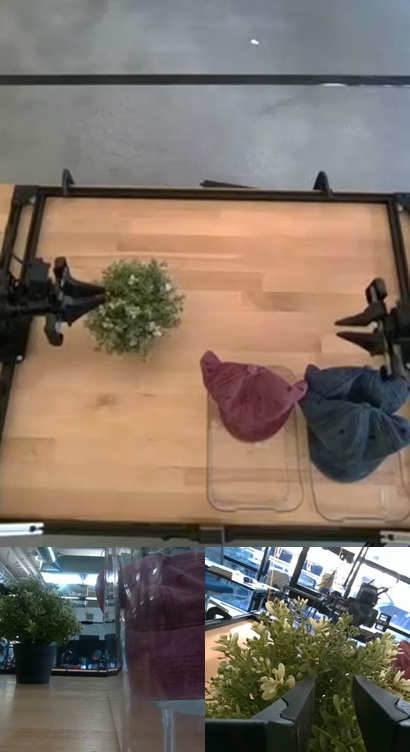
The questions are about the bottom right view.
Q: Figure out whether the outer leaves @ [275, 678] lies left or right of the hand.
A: left
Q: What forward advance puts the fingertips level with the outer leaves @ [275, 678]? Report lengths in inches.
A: 0.4 in
